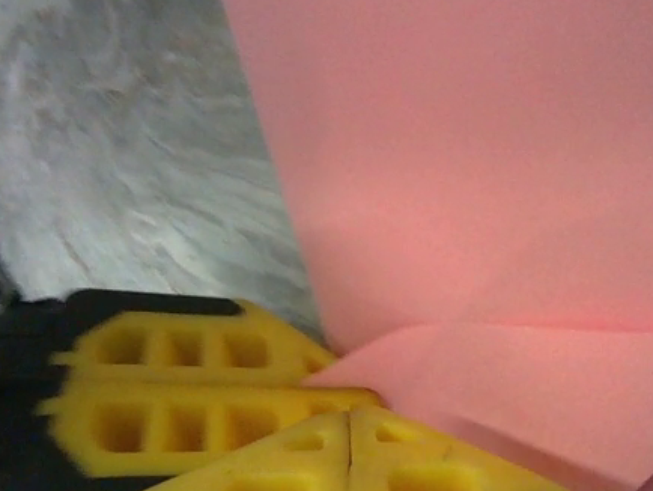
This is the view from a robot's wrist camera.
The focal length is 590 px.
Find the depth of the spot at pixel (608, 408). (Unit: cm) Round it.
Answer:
8
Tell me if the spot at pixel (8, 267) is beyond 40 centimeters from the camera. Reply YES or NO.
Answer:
YES
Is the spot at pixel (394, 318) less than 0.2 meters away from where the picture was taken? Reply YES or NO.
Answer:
YES
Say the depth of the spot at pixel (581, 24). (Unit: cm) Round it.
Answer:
7
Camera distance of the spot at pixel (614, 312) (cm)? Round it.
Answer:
8
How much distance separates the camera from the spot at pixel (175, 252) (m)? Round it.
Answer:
0.21
